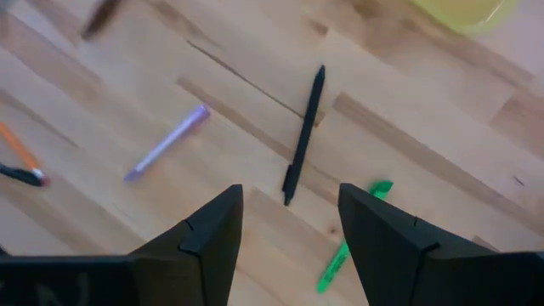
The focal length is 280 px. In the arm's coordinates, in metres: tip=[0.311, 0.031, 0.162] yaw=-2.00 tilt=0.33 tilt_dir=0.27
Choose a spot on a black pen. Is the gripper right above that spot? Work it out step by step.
Black pen: at (304, 134)
Spot straight below the gripper: (318, 151)
Gap right in the picture ≈ -0.015 m
Gap up in the picture ≈ 0.018 m
Picture right, in the arm's axes = (cos(yaw), sin(yaw)) = (cos(-2.00), sin(-2.00)) = (-0.416, -0.909)
Picture up, in the arm's axes = (-sin(yaw), cos(yaw)) = (0.909, -0.416)
Move = gap right × picture right + gap up × picture up = -0.015 × (-0.416, -0.909) + 0.018 × (0.909, -0.416) = (0.023, 0.006) m
Target = tip + move = (0.311, 0.031) + (0.023, 0.006) = (0.334, 0.037) m
Distance to move = √(0.023² + 0.006²) = 0.024 m
Lined up (within 0.02 m)? 0.024 ≥ 0.02, so no
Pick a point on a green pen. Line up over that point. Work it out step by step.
Green pen: at (335, 266)
Spot straight below the gripper: (318, 151)
Gap right in the picture ≈ 0.019 m
Gap up in the picture ≈ -0.119 m
Picture right, in the arm's axes = (cos(yaw), sin(yaw)) = (cos(-2.00), sin(-2.00)) = (-0.416, -0.909)
Picture up, in the arm's axes = (-sin(yaw), cos(yaw)) = (0.909, -0.416)
Move = gap right × picture right + gap up × picture up = 0.019 × (-0.416, -0.909) + (-0.119) × (0.909, -0.416) = (-0.116, 0.032) m
Target = tip + move = (0.311, 0.031) + (-0.116, 0.032) = (0.195, 0.063) m
Distance to move = √((-0.116)² + 0.032²) = 0.120 m
Lined up before moving (within 0.02 m)? 0.120 ≥ 0.02, so no
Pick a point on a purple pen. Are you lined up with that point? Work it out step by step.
Purple pen: at (167, 142)
Spot straight below the gripper: (318, 151)
Gap right in the picture ≈ -0.165 m
Gap up in the picture ≈ 0.008 m
Picture right, in the arm's axes = (cos(yaw), sin(yaw)) = (cos(-2.00), sin(-2.00)) = (-0.416, -0.909)
Picture up, in the arm's axes = (-sin(yaw), cos(yaw)) = (0.909, -0.416)
Move = gap right × picture right + gap up × picture up = -0.165 × (-0.416, -0.909) + 0.008 × (0.909, -0.416) = (0.076, 0.147) m
Target = tip + move = (0.311, 0.031) + (0.076, 0.147) = (0.387, 0.178) m
Distance to move = √(0.076² + 0.147²) = 0.165 m
Lined up (within 0.02 m)? 0.165 ≥ 0.02, so no
